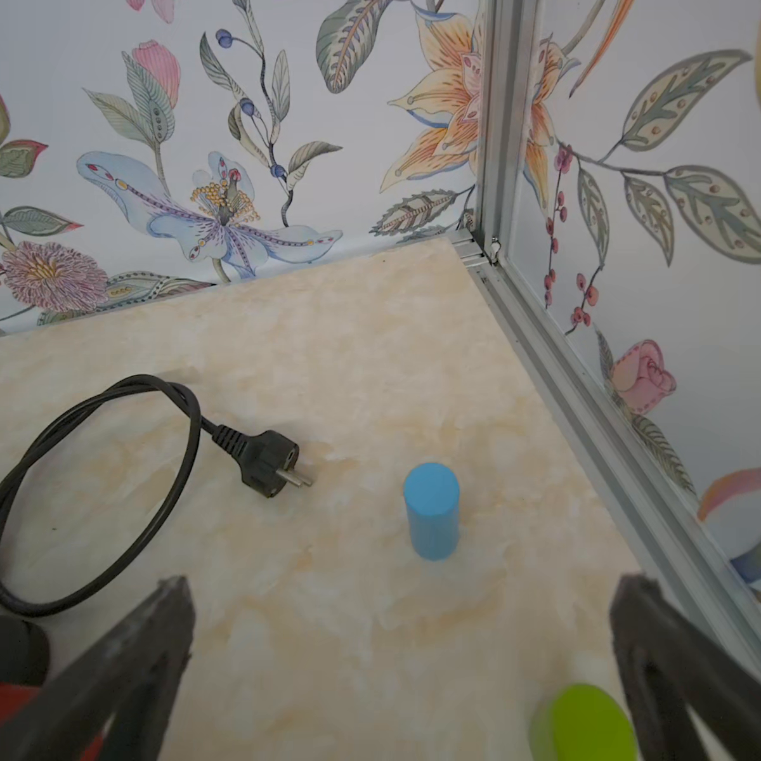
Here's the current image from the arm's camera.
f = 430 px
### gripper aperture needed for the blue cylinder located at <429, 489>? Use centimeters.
2.7

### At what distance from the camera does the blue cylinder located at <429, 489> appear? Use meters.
0.225

